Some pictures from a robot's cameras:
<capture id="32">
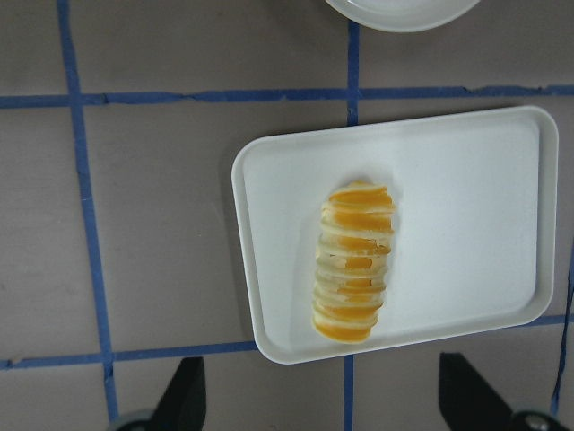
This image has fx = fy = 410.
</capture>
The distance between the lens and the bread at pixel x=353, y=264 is 362 mm.
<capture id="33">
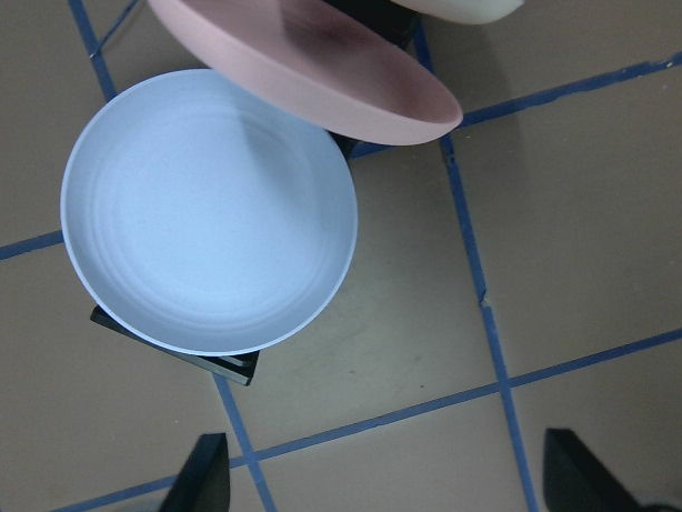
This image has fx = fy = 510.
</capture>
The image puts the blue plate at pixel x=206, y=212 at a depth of 396 mm.
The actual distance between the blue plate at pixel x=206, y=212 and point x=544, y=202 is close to 280 mm.
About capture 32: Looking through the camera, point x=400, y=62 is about 367 mm away.
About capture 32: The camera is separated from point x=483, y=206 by 405 mm.
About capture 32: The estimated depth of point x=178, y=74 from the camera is 351 mm.
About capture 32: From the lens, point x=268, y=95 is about 362 mm away.
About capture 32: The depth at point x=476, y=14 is 365 mm.
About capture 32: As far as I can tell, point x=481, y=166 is 395 mm from the camera.
